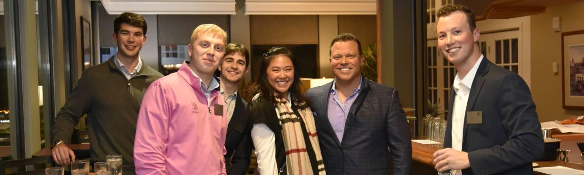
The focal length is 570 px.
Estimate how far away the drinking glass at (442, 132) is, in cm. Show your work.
Opposite edges: (443, 120), (440, 142)
Actual size ~ 14.9 cm
Apparent size = sqrt((443 - 440)**2 + (142 - 120)**2) = 22 px
Depth = focal length * actual size / apparent size = 570 * 14.9 / 22 = 386.0 cm
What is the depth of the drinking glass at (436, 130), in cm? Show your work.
Opposite edges: (436, 119), (435, 141)
Actual size ~ 15.3 cm
Apparent size = sqrt((436 - 435)**2 + (141 - 119)**2) = 22 px
Depth = focal length * actual size / apparent size = 570 * 15.3 / 22 = 396.4 cm
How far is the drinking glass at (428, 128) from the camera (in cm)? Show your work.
Opposite edges: (428, 118), (427, 139)
Actual size ~ 15.2 cm
Apparent size = sqrt((428 - 427)**2 + (139 - 118)**2) = 21 px
Depth = focal length * actual size / apparent size = 570 * 15.2 / 21 = 412.6 cm
